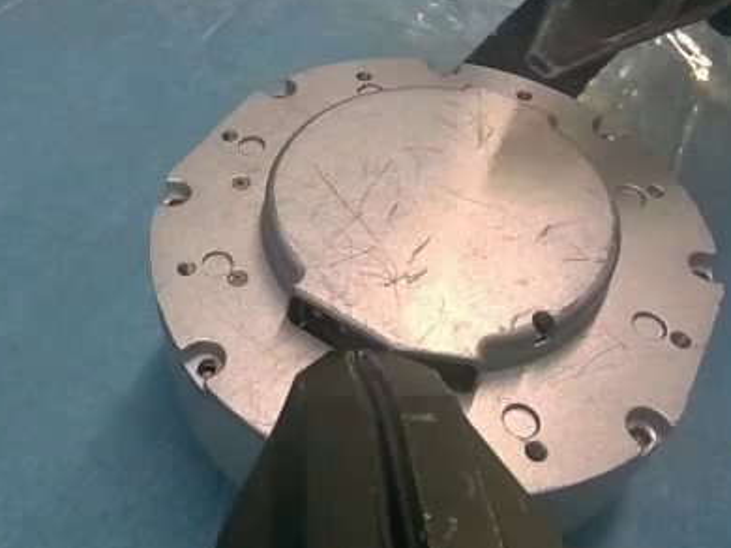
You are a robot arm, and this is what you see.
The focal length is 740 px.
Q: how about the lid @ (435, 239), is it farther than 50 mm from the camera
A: Yes
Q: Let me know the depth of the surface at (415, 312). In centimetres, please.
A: 10.9 cm
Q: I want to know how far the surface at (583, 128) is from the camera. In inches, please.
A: 5.6 in
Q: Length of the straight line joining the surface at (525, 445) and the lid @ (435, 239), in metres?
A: 0.034 m
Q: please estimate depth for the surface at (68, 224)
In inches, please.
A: 7.1 in
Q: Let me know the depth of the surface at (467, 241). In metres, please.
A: 0.118 m
